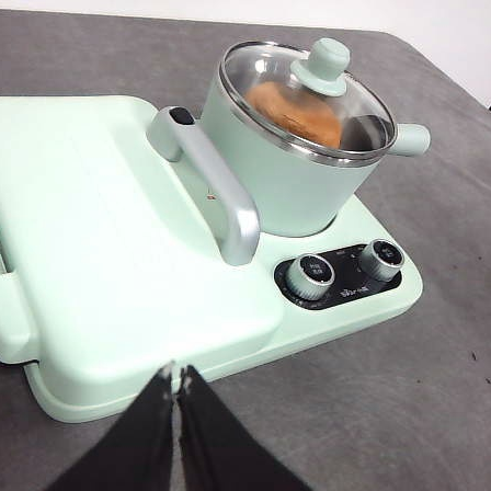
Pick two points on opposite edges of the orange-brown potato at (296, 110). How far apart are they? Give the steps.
True size ≈ 8.6 cm
Edges: (251, 88), (341, 133)
Apparent size = √((341 - 251)² + (133 - 88)²) = 101 px
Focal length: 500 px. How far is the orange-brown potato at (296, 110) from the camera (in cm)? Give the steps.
Depth = focal length · true size / apparent size = 500 · 8.6 / 101 = 42.6 cm
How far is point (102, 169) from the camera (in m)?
0.372
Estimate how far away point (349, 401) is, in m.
0.408
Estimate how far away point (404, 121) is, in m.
0.779
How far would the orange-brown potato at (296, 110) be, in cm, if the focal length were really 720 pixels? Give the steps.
Depth = focal length · true size / apparent size = 720 · 8.6 / 101 = 61.3 cm
